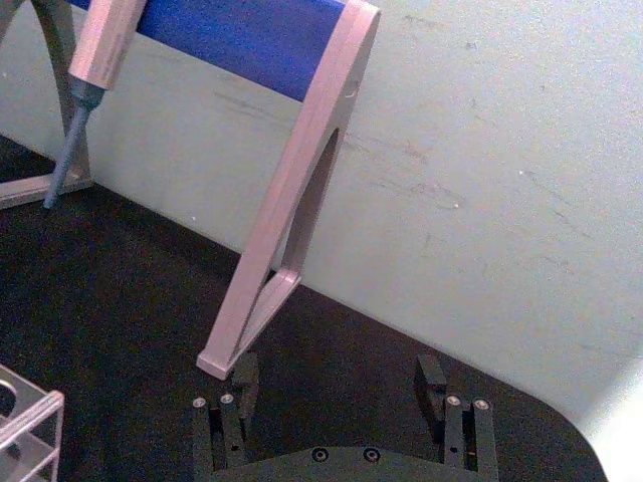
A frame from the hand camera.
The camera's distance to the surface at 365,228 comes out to 41.6 cm.
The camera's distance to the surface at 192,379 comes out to 29.1 cm.
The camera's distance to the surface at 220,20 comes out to 26.9 cm.
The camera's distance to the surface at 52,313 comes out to 29.7 cm.
